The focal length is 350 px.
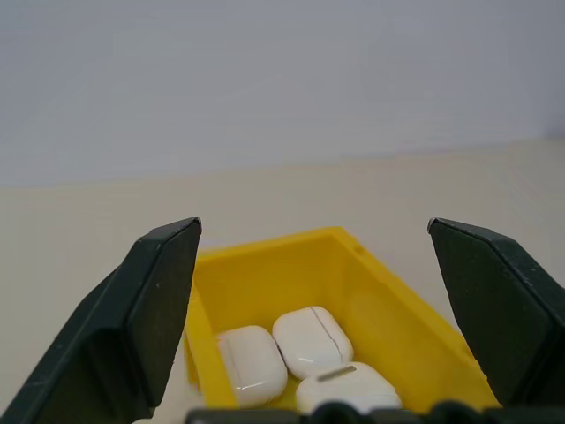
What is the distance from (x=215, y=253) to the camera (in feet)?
0.770

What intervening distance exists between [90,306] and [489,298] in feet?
0.263

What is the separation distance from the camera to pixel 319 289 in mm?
259

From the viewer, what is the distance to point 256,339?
0.231 meters

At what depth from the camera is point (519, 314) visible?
6.6 centimetres

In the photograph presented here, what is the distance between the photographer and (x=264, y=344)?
0.747ft

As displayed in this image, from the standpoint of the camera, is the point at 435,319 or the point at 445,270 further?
the point at 435,319

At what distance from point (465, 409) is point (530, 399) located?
0.026 m

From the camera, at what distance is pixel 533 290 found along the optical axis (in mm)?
63

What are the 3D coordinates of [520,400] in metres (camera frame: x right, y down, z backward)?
(0.045, 0.036, -0.066)

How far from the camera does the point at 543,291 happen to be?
0.206ft

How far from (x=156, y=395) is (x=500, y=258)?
76 millimetres

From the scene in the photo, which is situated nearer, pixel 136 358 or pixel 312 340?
pixel 136 358

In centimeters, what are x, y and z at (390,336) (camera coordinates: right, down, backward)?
(6.1, 7.0, -19.9)

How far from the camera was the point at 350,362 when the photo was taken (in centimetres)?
21.2

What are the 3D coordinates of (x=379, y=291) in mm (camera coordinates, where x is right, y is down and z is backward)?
(56, 46, -205)

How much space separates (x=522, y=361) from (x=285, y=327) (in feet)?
0.599

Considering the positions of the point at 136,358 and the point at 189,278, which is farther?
the point at 189,278

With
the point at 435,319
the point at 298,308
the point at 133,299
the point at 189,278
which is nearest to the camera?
the point at 133,299

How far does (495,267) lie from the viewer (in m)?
0.073

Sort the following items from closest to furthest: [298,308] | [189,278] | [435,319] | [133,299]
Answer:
[133,299] < [189,278] < [435,319] < [298,308]

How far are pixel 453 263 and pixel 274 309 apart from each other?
0.183 meters

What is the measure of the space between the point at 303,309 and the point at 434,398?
0.338 feet
